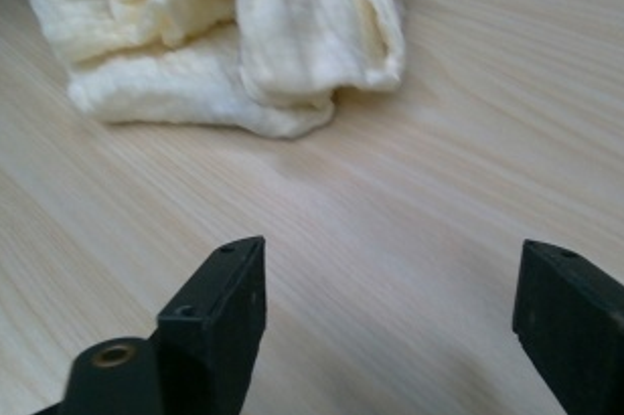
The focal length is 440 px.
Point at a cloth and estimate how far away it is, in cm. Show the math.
Pixel: (223, 53)
Edge pixels: (63, 64), (404, 64)
Apparent size = 404 - 63 = 341 px
True size ≈ 14.2 cm
Distance from the camera = focal length · true size / apparent size = 440 · 14.2 / 341 = 18.3 cm
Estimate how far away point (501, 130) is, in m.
0.169
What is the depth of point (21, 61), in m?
0.205
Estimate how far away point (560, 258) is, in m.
0.085
